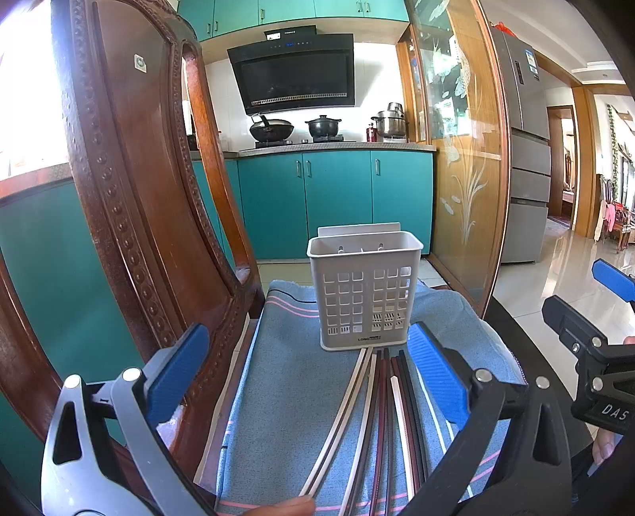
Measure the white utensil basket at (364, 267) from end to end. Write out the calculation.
Actual span ≈ 18.1 cm
Opposite edges: (363, 224), (371, 346)
Span in the image = √((371 - 363)² + (346 - 224)²) = 122 px
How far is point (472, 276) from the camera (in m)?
1.050
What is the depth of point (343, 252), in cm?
35.8
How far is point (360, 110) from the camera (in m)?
1.746
